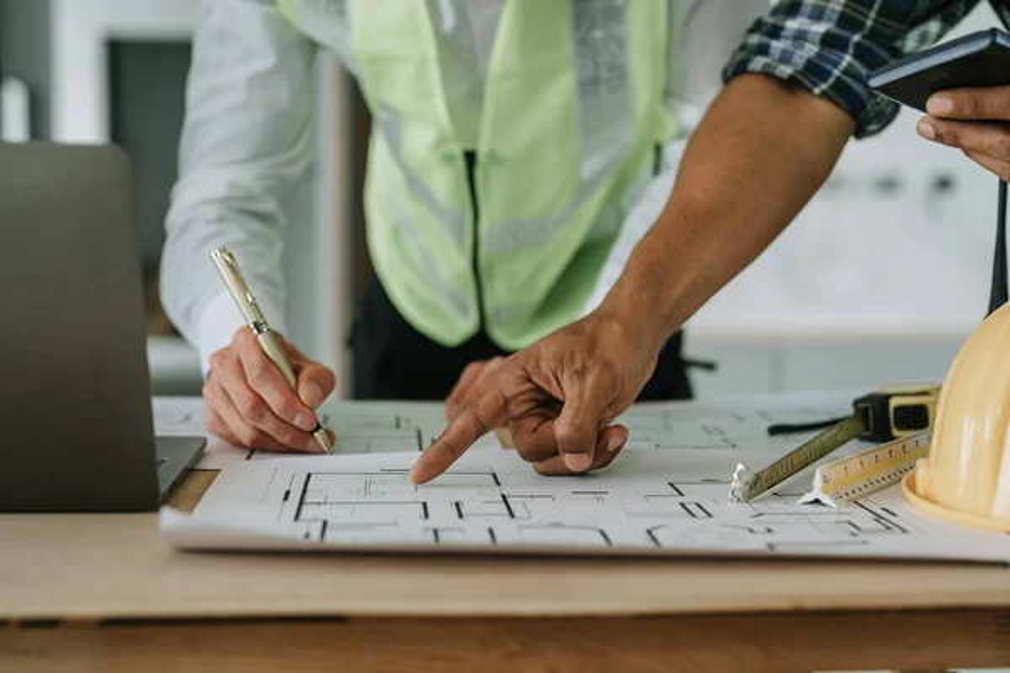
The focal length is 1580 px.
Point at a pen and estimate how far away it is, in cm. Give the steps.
Position in the image: (260, 325)
Opposite edges: (216, 249), (329, 451)
Apparent span = sqrt((329 - 216)^2 + (451 - 249)^2) = 231 px
True span ≈ 15.1 cm
Depth = focal length * true span / apparent span = 1580 * 15.1 / 231 = 103.3 cm
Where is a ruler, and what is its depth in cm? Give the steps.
Position in the image: (867, 470)
Opposite edges: (800, 500), (931, 436)
Apparent span = sqrt((931 - 800)^2 + (500 - 436)^2) = 146 px
True span ≈ 8.4 cm
Depth = focal length * true span / apparent span = 1580 * 8.4 / 146 = 90.9 cm
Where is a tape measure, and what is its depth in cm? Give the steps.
Position in the image: (861, 424)
Opposite edges: (729, 492), (938, 391)
Apparent span = sqrt((938 - 729)^2 + (492 - 391)^2) = 232 px
True span ≈ 15.2 cm
Depth = focal length * true span / apparent span = 1580 * 15.2 / 232 = 103.5 cm
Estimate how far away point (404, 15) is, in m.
1.232
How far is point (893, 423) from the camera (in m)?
1.039
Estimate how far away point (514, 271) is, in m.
1.363
